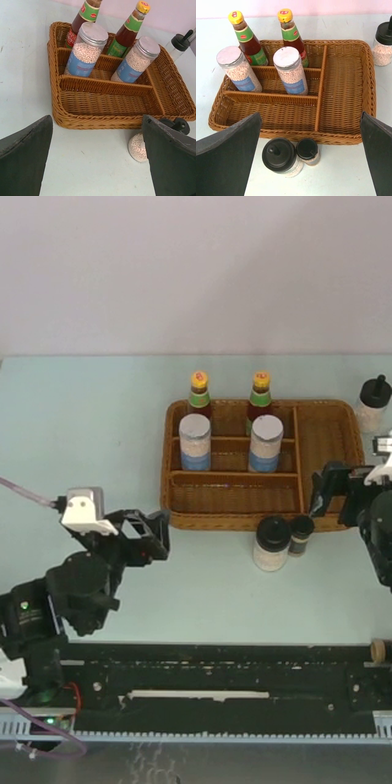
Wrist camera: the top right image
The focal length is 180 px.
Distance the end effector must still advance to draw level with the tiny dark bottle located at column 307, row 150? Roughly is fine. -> 5 cm or so.
